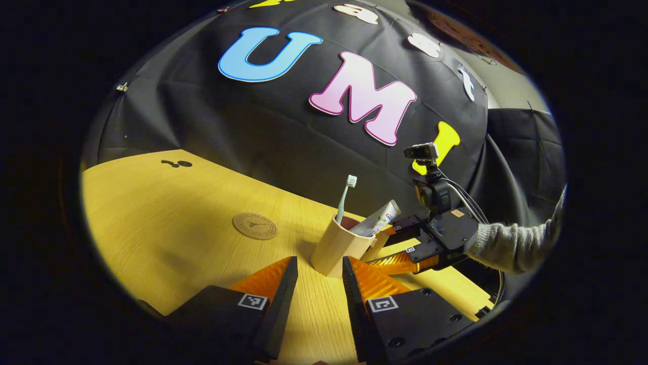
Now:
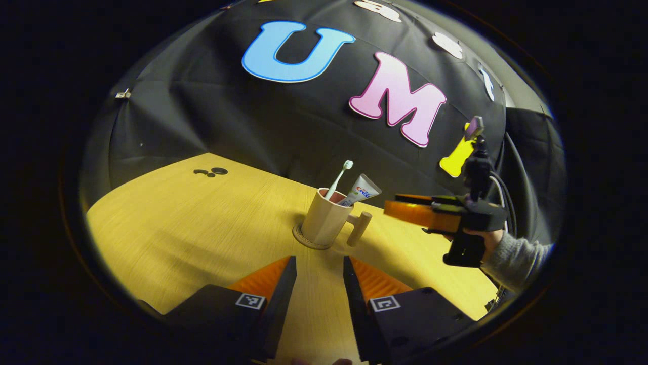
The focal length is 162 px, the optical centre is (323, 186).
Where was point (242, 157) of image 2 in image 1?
[210, 155]
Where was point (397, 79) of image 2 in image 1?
[361, 76]
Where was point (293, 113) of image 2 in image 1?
[256, 111]
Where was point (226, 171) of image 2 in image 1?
[190, 164]
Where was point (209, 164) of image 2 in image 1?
[177, 157]
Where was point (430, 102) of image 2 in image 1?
[398, 99]
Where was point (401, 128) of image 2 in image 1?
[364, 124]
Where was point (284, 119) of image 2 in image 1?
[248, 116]
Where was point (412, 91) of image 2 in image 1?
[377, 88]
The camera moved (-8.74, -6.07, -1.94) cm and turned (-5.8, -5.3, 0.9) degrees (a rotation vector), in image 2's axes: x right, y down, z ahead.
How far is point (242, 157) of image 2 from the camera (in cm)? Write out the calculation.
In image 1: (210, 155)
Lens distortion: too large to triangulate
Depth ≈ 52.0 cm
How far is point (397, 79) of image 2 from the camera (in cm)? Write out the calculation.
In image 1: (361, 76)
Lens distortion: too large to triangulate
Depth ≈ 39.0 cm
